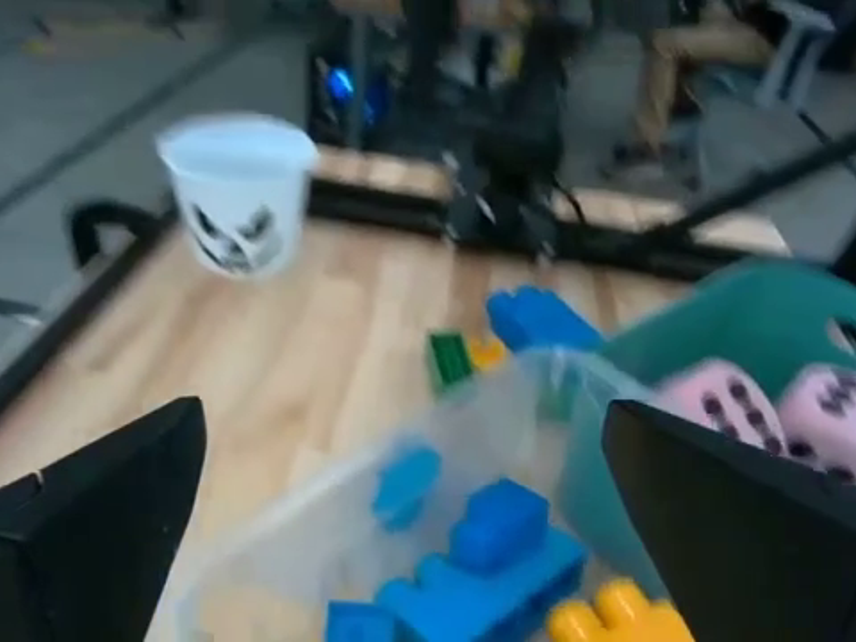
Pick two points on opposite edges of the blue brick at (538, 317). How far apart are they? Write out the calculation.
Actual size ≈ 8.2 cm
Endpoints: (489, 319), (580, 316)
Size in pixels = √((580 − 489)² + (319 − 316)²) = 91 px
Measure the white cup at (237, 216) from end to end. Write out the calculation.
Actual size ≈ 17.6 cm
Endpoints: (237, 113), (237, 277)
Size in pixels = 277 − 113 = 164 px
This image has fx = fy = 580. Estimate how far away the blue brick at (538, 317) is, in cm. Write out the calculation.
Distance = focal length × actual size ÷ size in pixels = 580 × 8.2 ÷ 91 = 52.3 cm
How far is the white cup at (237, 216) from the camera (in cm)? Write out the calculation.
Distance = focal length × actual size ÷ size in pixels = 580 × 17.6 ÷ 164 = 62.2 cm
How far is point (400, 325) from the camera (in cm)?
55.7
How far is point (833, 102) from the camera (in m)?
3.614
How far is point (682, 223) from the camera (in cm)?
60.0
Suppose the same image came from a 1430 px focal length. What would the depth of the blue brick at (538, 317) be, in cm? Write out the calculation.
Distance = focal length × actual size ÷ size in pixels = 1430 × 8.2 ÷ 91 = 128.9 cm
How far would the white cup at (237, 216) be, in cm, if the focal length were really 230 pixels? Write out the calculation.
Distance = focal length × actual size ÷ size in pixels = 230 × 17.6 ÷ 164 = 24.7 cm
